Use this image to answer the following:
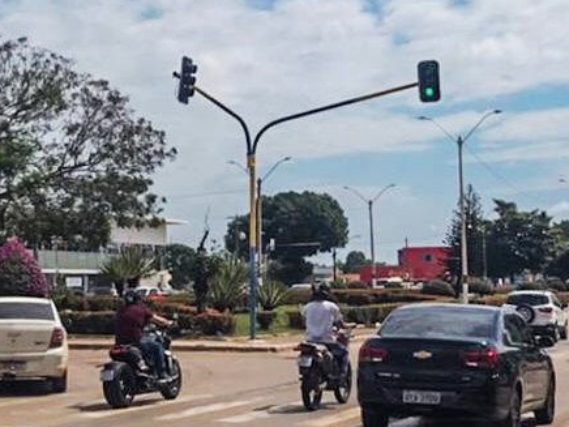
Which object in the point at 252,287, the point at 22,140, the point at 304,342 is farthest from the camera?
the point at 22,140

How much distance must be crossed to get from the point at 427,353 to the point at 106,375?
5.59m

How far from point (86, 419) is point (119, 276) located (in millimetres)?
24555

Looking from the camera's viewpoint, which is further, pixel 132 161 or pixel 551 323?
pixel 132 161

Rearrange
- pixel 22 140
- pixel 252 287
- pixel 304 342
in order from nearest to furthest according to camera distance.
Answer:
pixel 304 342 < pixel 252 287 < pixel 22 140

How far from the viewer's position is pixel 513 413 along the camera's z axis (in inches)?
541

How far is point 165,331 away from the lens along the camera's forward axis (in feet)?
63.8

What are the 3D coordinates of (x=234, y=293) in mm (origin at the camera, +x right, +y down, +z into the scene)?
(-1660, 2621, 40132)

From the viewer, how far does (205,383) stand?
2212cm

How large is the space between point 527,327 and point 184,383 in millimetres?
8023

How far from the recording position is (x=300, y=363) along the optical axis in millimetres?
17077

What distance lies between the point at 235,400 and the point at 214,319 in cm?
1822

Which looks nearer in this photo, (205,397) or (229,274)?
(205,397)

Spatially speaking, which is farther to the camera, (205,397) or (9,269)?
(9,269)

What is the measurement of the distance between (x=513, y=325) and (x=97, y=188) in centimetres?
4038

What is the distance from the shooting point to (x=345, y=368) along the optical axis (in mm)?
17785

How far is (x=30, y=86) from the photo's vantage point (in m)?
53.3

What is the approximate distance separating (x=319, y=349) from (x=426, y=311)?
8.77 ft

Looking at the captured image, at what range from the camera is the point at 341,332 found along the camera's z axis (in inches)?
706

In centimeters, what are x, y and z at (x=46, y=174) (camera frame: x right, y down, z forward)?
(-1032, -169, 5261)

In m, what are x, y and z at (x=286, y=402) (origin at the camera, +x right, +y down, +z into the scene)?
(0.03, 2.83, 18.25)

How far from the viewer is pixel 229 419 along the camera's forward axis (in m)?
15.8

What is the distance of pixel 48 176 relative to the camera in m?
52.8
